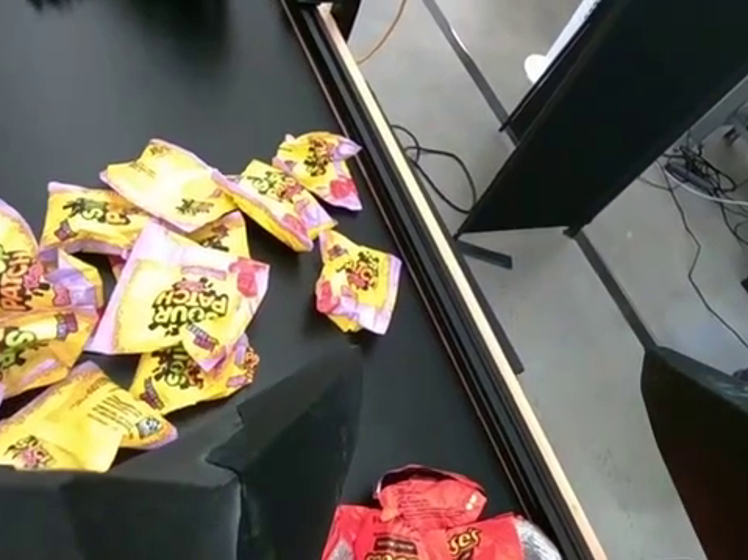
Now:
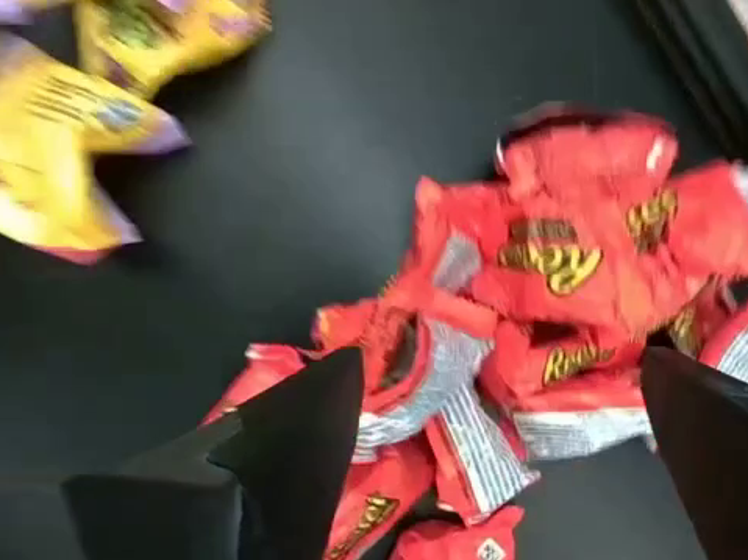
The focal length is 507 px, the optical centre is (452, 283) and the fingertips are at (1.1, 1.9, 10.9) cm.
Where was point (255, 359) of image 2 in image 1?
out of view
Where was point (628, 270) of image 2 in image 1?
out of view
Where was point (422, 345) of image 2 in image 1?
out of view
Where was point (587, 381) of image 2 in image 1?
out of view
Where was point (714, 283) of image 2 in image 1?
out of view
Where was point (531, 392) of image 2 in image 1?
out of view
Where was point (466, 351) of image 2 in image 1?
out of view
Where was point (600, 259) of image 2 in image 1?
out of view
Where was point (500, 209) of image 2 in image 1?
[372, 528]
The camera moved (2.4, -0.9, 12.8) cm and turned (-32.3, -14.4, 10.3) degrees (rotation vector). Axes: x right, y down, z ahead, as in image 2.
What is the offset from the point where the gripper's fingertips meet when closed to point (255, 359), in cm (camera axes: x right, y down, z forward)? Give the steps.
In image 1: out of view, so can't triangulate
Estimated depth ~ 17.6 cm
Right of the camera = (x - centre x) * depth / focal length = (255 - 452) * 17.6 / 507 = -6.8 cm
Down from the camera = (y - centre y) * depth / focal length = (359 - 283) * 17.6 / 507 = 2.6 cm
From the fingertips = (right, down, depth) - fingertips = (-6.8, 2.6, 17.6) - (1.1, 1.9, 10.9) = (-7.9, 0.7, 6.7) cm
If I closed now, would that point be between the fingertips? no
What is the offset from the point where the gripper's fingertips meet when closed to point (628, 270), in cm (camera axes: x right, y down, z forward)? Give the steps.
In image 1: out of view, so can't triangulate
Estimated depth ~ 16.6 cm
Right of the camera = (x - centre x) * depth / focal length = (628 - 452) * 16.6 / 507 = 5.8 cm
Down from the camera = (y - centre y) * depth / focal length = (270 - 283) * 16.6 / 507 = -0.4 cm
From the fingertips = (right, down, depth) - fingertips = (5.8, -0.4, 16.6) - (1.1, 1.9, 10.9) = (4.7, -2.3, 5.7) cm
If I closed now, would that point be between the fingertips? no
